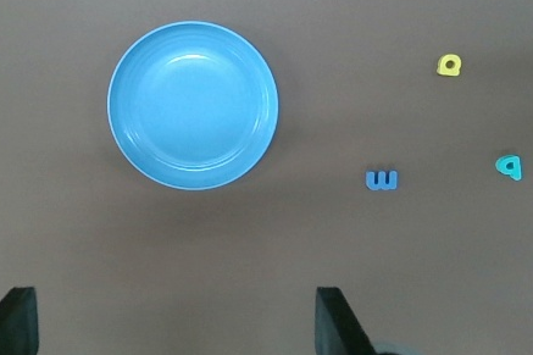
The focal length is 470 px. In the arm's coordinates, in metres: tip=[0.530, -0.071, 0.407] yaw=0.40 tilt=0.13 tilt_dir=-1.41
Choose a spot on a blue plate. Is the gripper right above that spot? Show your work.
Blue plate: pixel (194, 104)
Where the gripper would land: (209, 98)
Offset right in the picture ≈ -0.018 m
Offset up in the picture ≈ -0.007 m
Picture right, in the arm's axes = (cos(yaw), sin(yaw)) = (cos(0.40), sin(0.40)) = (0.921, 0.389)
Picture up, in the arm's axes = (-sin(yaw), cos(yaw)) = (-0.389, 0.921)
Move = offset right * picture right + offset up * picture up = -0.018 * (0.921, 0.389) + (-0.007) * (-0.389, 0.921) = (-0.014, -0.013) m
Goal = tip + move = (0.530, -0.071) + (-0.014, -0.013) = (0.516, -0.084) m
Length of the move = sqrt((-0.014)^2 + (-0.013)^2) = 0.019 m
Lined up (within 0.02 m)? 0.019 < 0.02, so yes
